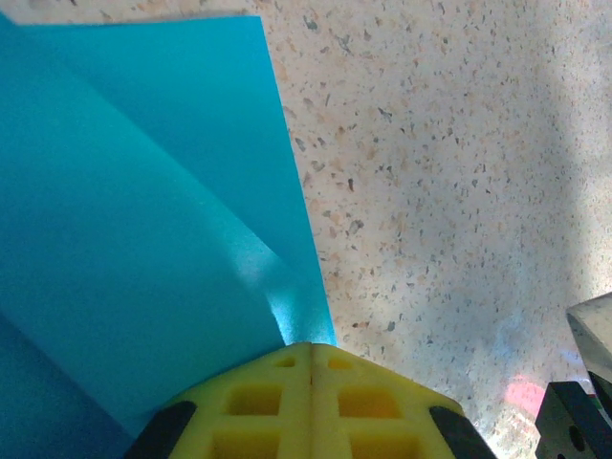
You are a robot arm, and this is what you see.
Measured point to point, the paper @ x=143, y=191 and the spot at x=219, y=20 are 4.0 centimeters apart.
The spot at x=518, y=351 appears at a camera distance of 18.6 centimeters.
From the look of it, the paper @ x=143, y=191 is 6.6 centimeters from the camera.
The distance from the camera to the spot at x=219, y=20 is 7.7 centimeters.
When the spot at x=513, y=18 and the spot at x=563, y=149 are compared by distance to the camera, the closer is the spot at x=513, y=18.
The depth of the spot at x=511, y=72 minus the depth of the spot at x=322, y=62 comes out to 7.0 centimeters.
From the lens, the spot at x=118, y=314 is about 6.4 centimeters away.
